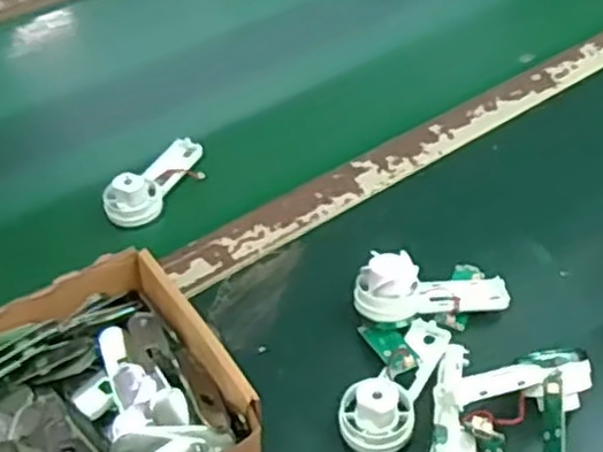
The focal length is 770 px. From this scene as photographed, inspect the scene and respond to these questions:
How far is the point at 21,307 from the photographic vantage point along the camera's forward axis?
42.6 centimetres

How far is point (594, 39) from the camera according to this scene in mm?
692

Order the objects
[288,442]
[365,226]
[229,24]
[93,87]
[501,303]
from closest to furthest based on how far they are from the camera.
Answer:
1. [288,442]
2. [501,303]
3. [365,226]
4. [93,87]
5. [229,24]

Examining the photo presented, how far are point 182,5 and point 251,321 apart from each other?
43.7 cm

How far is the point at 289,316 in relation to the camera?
18.92 inches

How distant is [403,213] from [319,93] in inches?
7.94

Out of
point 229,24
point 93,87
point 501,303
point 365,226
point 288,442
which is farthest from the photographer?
point 229,24

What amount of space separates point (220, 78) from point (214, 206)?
197 mm

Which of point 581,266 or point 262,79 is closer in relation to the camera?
point 581,266

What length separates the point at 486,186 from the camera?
1.828ft

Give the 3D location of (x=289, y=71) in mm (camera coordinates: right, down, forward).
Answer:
(-12, -154, 769)

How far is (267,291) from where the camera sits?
496mm

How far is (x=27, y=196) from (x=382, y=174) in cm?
27.4

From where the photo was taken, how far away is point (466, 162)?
0.58 meters

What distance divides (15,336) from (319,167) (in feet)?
1.00

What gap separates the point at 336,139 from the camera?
698 mm

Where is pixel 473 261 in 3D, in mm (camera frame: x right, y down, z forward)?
(114, 24, 504)

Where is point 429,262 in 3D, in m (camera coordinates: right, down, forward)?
(0.085, 0.024, 0.502)

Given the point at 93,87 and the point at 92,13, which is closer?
the point at 93,87

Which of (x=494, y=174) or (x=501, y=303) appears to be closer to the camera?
(x=501, y=303)

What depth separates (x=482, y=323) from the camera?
1.539ft

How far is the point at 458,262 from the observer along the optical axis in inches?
19.80

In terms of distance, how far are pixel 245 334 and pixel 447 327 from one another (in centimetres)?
12.3
